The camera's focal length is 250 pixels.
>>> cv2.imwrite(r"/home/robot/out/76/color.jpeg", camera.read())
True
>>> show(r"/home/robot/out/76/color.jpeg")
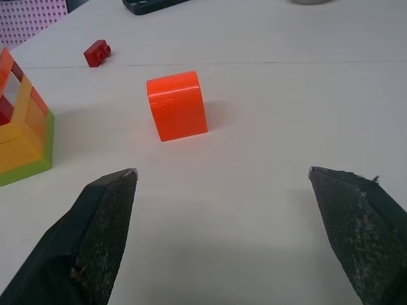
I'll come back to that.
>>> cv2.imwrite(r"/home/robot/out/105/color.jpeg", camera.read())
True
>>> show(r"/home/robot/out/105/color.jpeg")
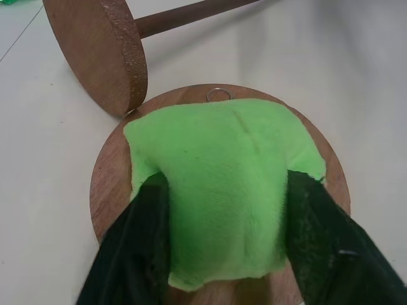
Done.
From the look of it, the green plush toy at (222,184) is 7.5 cm from the camera.
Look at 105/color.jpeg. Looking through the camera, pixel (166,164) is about 8.7 cm away.
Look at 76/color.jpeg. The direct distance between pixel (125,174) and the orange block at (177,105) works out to 7.6 cm.
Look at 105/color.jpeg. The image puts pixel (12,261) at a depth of 11.9 cm.
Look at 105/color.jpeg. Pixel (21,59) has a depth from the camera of 19.9 cm.
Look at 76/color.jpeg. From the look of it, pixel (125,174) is 9.0 cm from the camera.
